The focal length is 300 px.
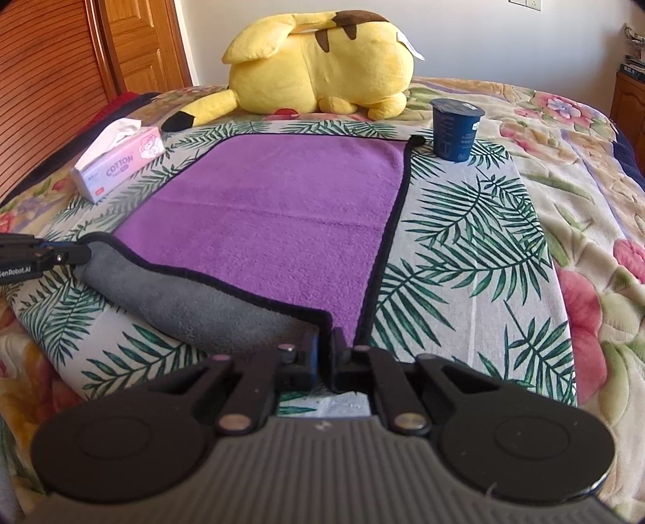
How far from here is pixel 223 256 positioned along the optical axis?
233 mm

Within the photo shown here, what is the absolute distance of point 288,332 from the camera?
0.154m

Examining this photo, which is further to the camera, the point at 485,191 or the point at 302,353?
the point at 485,191

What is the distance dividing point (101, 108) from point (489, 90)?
3.745 feet

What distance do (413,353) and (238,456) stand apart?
0.462 feet

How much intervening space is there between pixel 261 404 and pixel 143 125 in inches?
31.50

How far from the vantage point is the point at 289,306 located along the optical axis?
0.581 feet

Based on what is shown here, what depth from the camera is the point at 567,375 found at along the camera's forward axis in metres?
0.137

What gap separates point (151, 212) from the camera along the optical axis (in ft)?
0.960

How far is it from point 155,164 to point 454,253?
1.459 feet

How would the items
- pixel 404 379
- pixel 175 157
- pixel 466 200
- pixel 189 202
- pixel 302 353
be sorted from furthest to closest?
pixel 175 157 > pixel 189 202 > pixel 466 200 > pixel 302 353 > pixel 404 379

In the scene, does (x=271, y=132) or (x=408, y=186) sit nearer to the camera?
(x=408, y=186)

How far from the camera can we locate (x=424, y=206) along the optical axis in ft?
0.866

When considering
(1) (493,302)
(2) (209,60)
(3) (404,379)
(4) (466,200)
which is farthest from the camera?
(2) (209,60)

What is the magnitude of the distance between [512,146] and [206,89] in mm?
889

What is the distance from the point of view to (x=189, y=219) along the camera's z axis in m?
0.274

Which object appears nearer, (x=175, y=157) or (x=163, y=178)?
(x=163, y=178)

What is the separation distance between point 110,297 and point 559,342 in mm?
351

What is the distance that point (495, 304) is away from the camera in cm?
18.4

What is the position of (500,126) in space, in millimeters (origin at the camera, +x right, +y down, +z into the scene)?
(332, -261, 450)

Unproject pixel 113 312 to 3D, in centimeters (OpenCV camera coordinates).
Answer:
(-17.7, 4.0, 20.2)

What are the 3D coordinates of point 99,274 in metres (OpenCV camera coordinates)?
(-0.202, 0.009, 0.212)

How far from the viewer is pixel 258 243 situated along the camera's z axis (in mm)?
240
